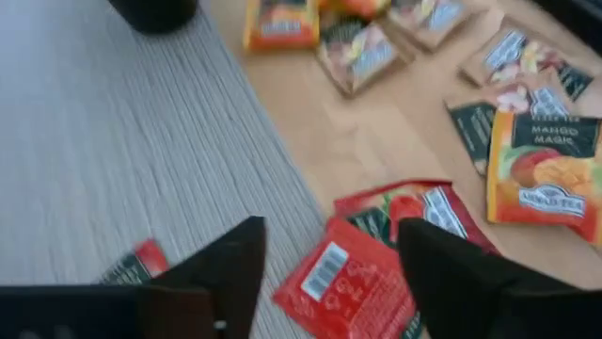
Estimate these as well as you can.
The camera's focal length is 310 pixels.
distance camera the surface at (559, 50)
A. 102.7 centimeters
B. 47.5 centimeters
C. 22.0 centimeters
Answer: C.
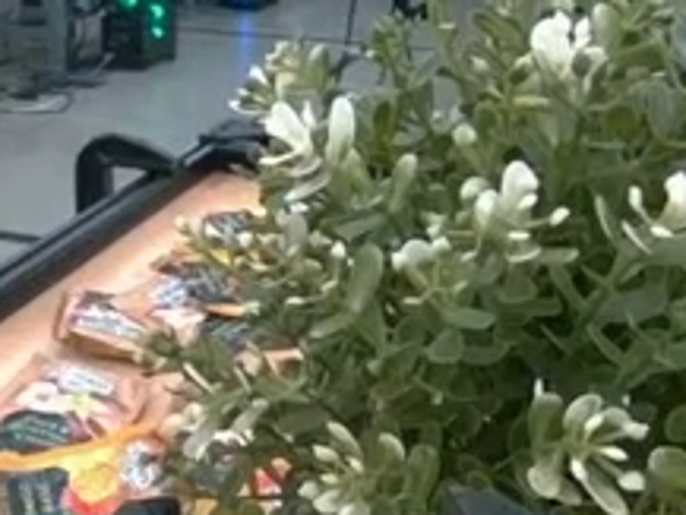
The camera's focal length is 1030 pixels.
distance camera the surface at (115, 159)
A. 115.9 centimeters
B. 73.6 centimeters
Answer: B.
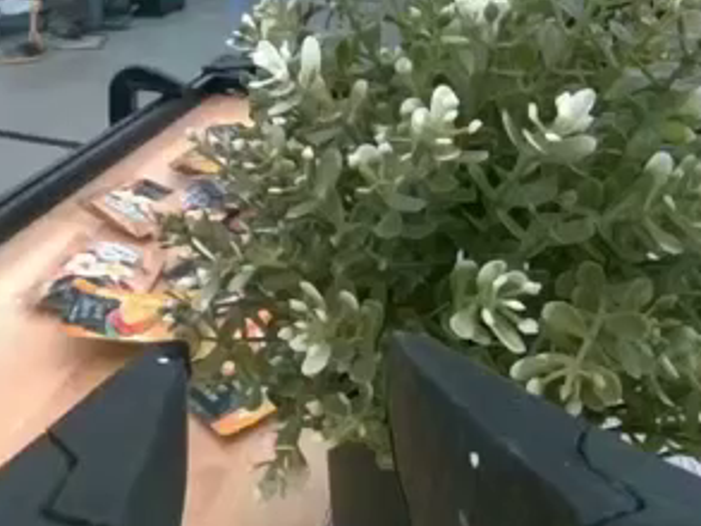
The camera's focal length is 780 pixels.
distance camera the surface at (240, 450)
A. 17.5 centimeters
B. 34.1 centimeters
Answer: B.
